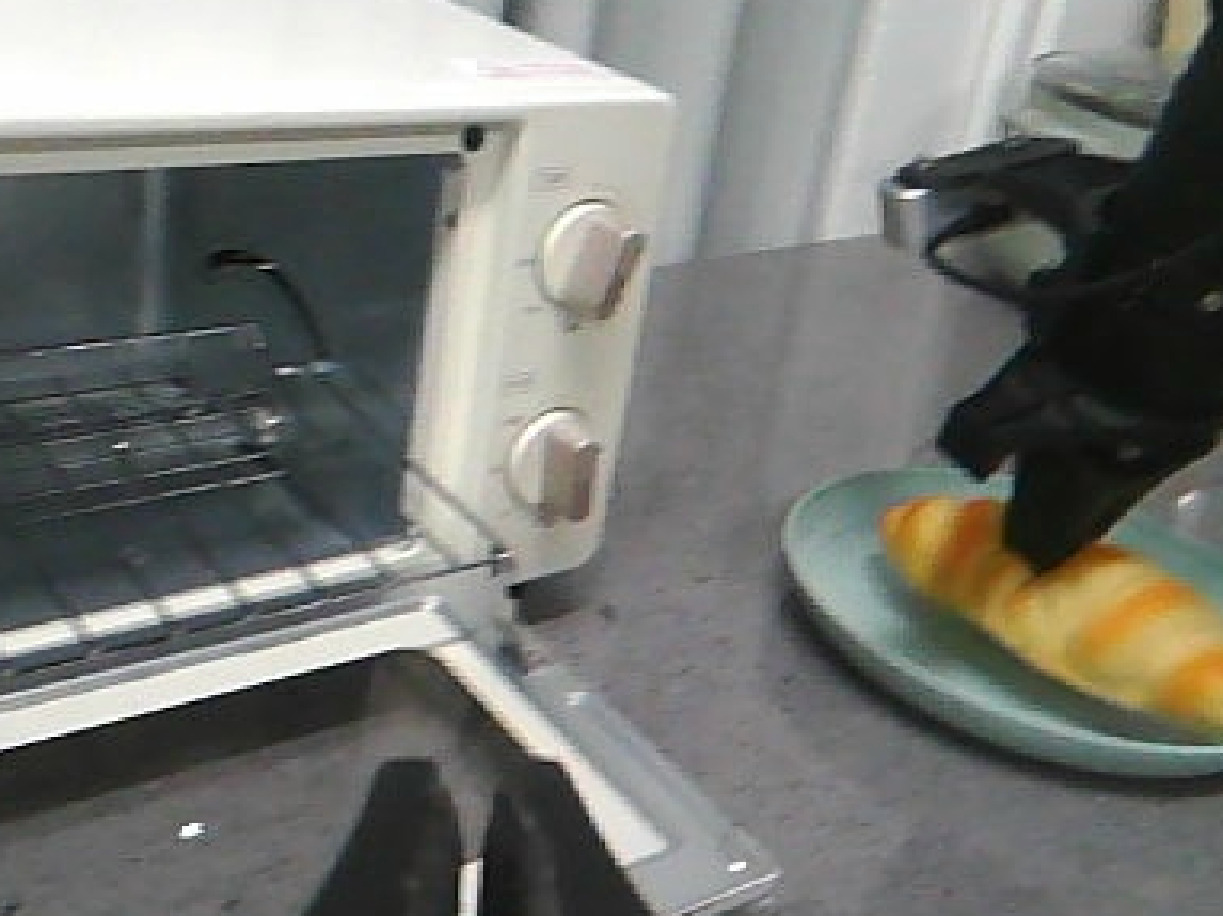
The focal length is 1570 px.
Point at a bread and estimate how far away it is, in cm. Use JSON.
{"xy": [1112, 626], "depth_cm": 56.3}
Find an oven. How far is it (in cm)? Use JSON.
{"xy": [40, 385], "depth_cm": 62.7}
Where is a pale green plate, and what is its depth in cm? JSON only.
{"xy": [920, 651], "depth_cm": 59.2}
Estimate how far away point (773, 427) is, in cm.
77.4
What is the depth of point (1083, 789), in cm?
54.1
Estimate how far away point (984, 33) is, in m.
1.07
